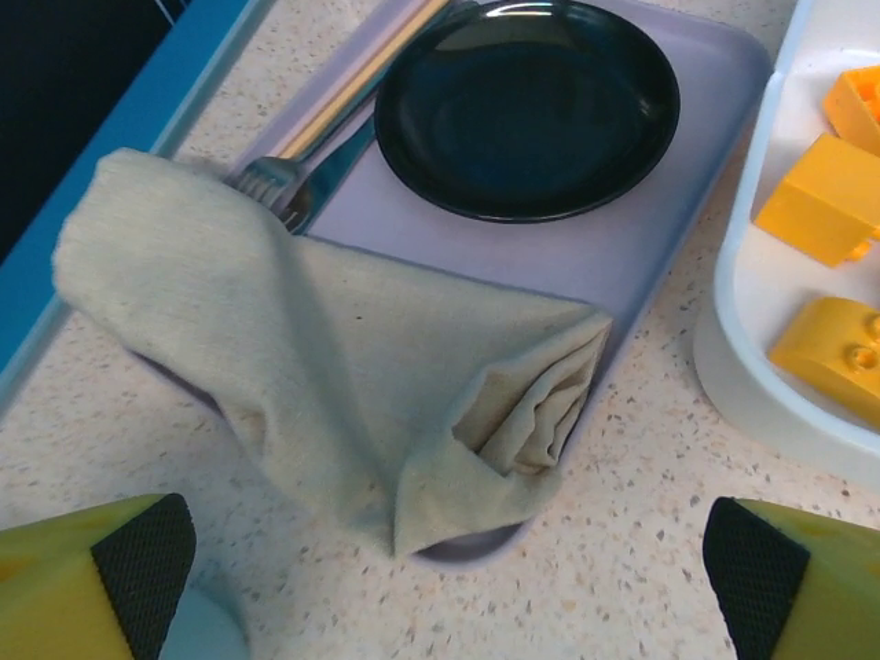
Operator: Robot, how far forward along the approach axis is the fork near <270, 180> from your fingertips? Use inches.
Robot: 8.4 in
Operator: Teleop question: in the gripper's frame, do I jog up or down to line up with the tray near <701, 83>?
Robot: up
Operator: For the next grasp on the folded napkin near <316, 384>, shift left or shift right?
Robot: left
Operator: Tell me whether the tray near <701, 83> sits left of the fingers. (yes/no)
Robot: no
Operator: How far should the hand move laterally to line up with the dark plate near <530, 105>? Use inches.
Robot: right by 1.6 in
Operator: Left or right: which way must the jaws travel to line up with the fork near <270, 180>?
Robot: left
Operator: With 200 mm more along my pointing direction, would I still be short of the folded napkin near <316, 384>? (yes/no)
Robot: no
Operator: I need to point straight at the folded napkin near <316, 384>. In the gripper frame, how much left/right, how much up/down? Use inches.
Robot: left by 1.9 in / down by 1.4 in
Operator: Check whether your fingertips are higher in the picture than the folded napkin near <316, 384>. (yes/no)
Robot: no
